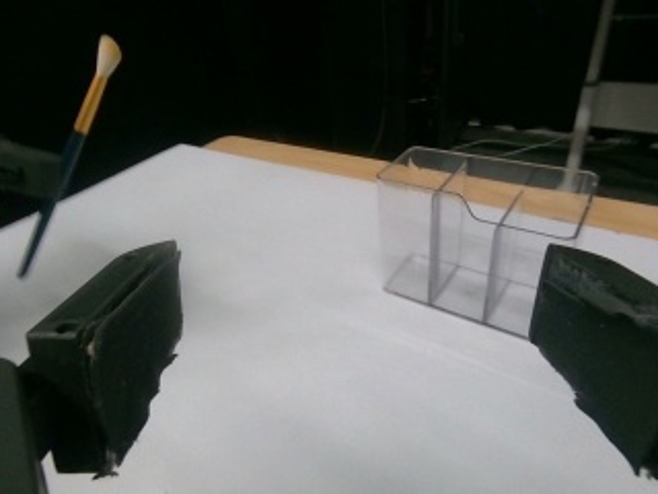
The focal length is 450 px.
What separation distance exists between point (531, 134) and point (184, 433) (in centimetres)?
218.2

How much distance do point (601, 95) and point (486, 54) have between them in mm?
613

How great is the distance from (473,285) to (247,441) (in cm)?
17.9

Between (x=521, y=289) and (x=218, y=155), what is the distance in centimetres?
48.4

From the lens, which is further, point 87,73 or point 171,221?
point 87,73

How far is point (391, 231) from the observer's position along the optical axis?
329 millimetres

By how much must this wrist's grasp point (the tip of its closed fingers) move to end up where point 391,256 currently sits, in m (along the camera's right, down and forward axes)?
(0.043, 0.001, 0.230)

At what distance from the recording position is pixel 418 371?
296 mm

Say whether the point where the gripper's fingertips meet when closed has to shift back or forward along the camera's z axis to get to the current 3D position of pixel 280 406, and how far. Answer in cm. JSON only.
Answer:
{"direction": "forward", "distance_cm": 17.0}

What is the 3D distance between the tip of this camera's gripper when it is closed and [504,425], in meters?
0.199

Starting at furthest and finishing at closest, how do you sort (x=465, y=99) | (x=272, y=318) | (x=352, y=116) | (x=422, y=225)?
(x=465, y=99), (x=352, y=116), (x=272, y=318), (x=422, y=225)

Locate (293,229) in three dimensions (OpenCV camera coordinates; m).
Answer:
(-0.037, -0.018, 0.457)

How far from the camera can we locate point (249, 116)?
1.615 m

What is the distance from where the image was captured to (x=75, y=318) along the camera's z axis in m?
0.065

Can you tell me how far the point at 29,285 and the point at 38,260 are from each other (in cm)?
4.5

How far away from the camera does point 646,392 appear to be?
0.069 meters

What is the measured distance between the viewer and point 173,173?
607mm

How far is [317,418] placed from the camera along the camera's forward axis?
0.895ft

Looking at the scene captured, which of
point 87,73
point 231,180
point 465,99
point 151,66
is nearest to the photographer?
point 231,180

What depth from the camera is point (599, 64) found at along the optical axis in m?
1.389

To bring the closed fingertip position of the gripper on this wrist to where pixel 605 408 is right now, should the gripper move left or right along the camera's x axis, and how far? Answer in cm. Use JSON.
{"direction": "right", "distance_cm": 4.3}

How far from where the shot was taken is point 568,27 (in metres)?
1.724

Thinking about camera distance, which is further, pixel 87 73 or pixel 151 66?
pixel 151 66

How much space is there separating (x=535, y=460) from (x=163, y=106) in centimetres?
142.4

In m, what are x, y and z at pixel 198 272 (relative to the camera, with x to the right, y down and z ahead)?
(-0.122, 0.024, 0.411)

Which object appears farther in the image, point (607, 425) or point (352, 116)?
point (352, 116)

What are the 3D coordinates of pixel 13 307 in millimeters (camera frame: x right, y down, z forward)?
(-286, 55, 391)
